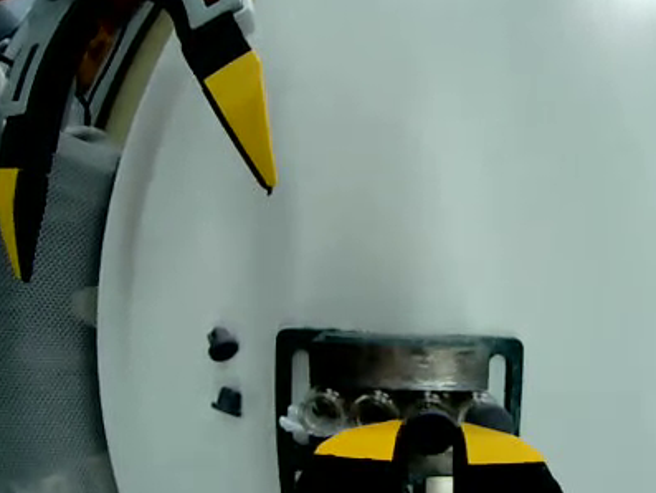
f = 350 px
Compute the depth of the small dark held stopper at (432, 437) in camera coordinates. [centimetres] about 11 cm
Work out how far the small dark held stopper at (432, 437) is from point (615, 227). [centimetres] about 18 cm
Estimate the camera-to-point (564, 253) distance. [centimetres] about 18 cm
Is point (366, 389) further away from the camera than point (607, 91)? no
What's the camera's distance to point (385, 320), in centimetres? about 19 cm
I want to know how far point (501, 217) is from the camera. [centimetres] about 19 cm
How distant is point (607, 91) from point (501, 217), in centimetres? about 15 cm
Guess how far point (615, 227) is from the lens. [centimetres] about 17 cm
